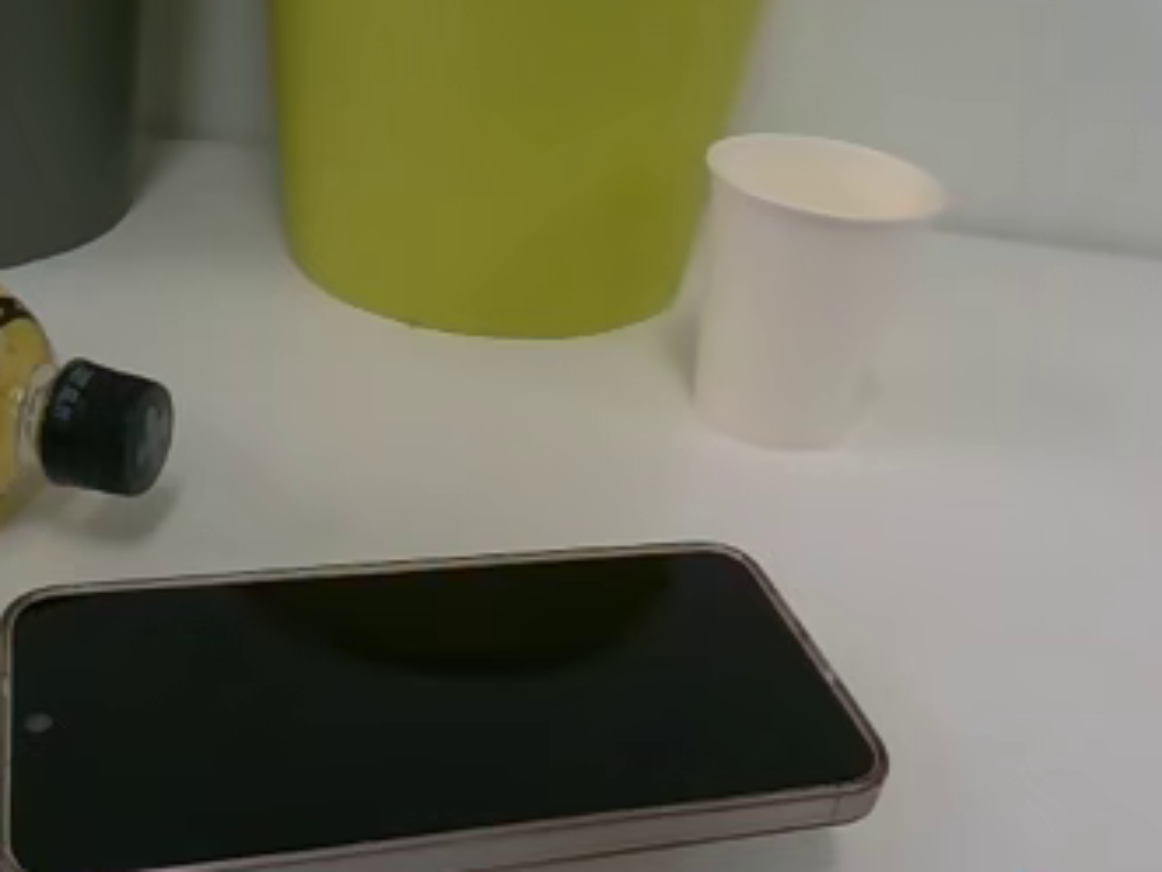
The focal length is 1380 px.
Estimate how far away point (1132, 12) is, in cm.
57.4
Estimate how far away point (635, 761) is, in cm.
25.4
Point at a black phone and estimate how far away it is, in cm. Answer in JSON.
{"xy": [145, 747], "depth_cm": 24.2}
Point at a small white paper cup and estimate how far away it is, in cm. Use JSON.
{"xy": [799, 264], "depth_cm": 39.5}
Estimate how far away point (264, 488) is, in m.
0.387
